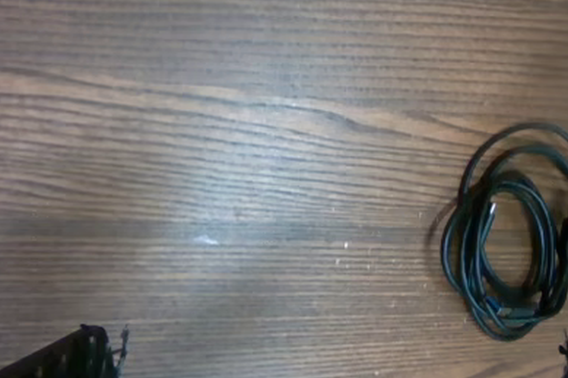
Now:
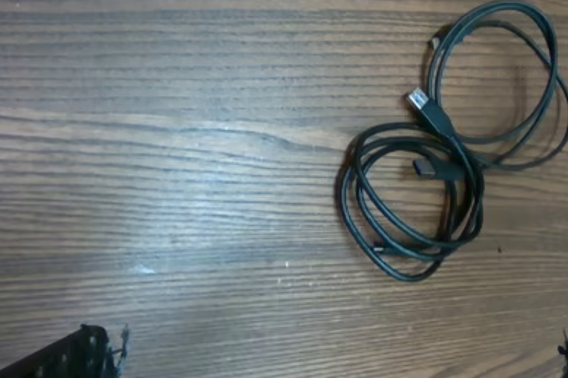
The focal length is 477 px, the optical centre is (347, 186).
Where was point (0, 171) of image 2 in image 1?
[80, 135]
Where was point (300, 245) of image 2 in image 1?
[359, 227]
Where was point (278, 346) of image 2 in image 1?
[332, 326]
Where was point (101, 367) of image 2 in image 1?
on the gripper
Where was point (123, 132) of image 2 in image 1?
[195, 103]
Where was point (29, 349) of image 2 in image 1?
[99, 308]
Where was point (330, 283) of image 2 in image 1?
[388, 268]
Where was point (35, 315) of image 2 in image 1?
[106, 277]
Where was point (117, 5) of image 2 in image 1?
out of view
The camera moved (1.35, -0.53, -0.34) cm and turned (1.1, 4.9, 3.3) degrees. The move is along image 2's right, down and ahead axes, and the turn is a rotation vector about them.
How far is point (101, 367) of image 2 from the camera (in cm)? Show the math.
Match in image 1: it moves with the camera, so can't triangulate
Estimated depth ≈ 9.2 cm
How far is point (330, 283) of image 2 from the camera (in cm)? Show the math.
Match in image 1: (388, 268)
Lens distortion: small
With the camera's turn undone = (388, 268) rotated by (-1.1, -4.9, -3.3) degrees = (352, 276)
Parallax in x = 352 - 330 = 22 px
Pixels from centre = 352 - 347 = 5 px
Depth = (focal length · move right - pixels from centre · move ahead) / parallax = (477 · 1.35 - 5 · (-0.34)) / 22 = (643.95 - (-1.7)) / 22 = 645.65 / 22 = 29.3 cm
